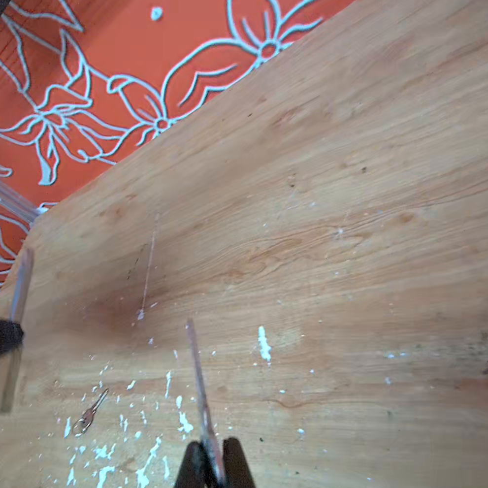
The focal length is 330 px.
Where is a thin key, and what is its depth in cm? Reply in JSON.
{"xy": [85, 419], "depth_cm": 35.8}
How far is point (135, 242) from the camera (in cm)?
48.1
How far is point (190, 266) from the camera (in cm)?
37.2
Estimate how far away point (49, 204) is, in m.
0.900
